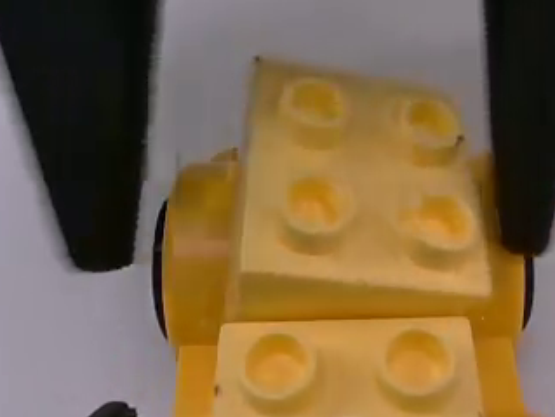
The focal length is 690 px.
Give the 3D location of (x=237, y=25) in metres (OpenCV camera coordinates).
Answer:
(-0.011, -0.051, 0.189)

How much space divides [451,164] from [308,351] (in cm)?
3.5

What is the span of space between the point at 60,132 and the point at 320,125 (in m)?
0.034

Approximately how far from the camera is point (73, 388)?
12.8cm

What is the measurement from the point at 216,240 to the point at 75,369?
0.155 ft

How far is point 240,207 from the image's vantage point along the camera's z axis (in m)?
0.093

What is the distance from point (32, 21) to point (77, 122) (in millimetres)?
13

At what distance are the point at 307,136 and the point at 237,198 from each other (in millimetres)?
14

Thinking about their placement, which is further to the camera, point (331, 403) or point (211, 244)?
point (211, 244)

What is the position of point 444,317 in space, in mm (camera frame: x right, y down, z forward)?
(21, 14, 86)

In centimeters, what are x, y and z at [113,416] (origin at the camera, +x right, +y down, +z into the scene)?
(-2.1, 2.6, 9.0)

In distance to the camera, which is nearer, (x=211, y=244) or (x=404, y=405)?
(x=404, y=405)

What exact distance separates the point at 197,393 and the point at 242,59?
0.104m

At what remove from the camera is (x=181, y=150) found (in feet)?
0.530

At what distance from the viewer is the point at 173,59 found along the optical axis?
0.599 ft

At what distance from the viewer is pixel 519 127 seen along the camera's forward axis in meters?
0.086

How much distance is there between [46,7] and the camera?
0.270 feet

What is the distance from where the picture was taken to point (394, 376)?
78 mm

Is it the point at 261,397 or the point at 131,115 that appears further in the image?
the point at 131,115

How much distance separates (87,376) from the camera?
0.423 feet

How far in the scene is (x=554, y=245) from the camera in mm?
135
